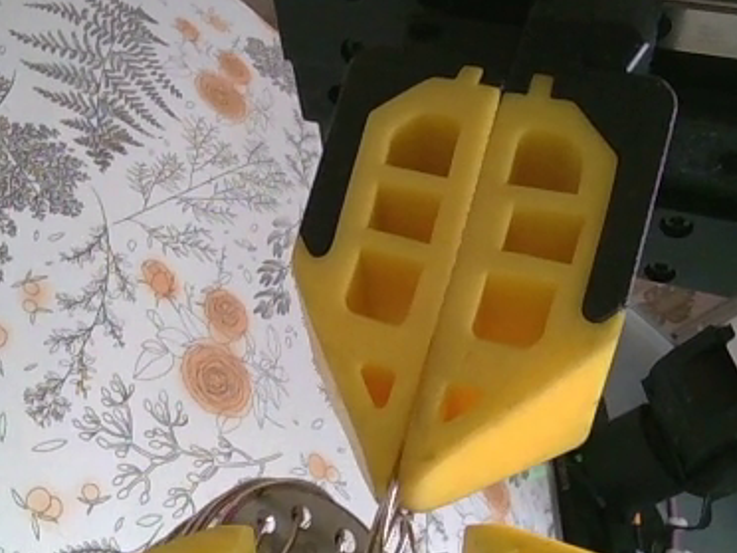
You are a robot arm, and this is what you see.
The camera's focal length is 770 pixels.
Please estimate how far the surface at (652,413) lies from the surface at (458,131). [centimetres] 44
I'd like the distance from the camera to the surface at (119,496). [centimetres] 29
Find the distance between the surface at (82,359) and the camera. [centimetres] 31
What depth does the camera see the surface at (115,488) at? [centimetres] 29
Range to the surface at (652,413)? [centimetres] 51
